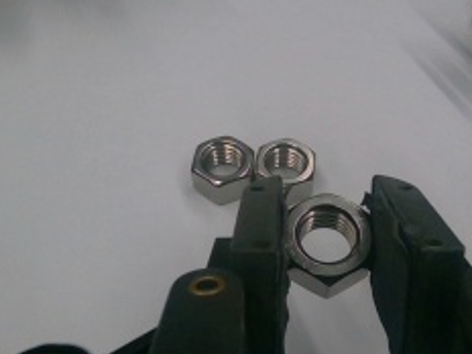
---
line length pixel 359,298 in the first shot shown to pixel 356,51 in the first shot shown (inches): 4.8
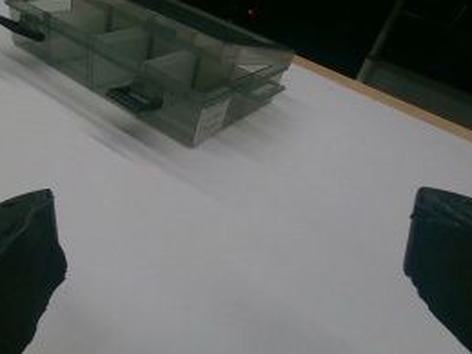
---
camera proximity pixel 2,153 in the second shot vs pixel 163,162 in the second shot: pixel 2,153 in the second shot
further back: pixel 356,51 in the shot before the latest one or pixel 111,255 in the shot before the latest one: pixel 356,51 in the shot before the latest one
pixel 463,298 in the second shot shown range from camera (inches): 3.2
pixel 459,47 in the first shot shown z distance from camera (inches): 8.0
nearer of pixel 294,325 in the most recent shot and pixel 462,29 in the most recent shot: pixel 294,325 in the most recent shot
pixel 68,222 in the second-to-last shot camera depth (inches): 6.2
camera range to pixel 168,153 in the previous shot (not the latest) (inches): 6.8
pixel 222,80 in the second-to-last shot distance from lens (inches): 7.7
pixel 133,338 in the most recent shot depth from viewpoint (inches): 5.9
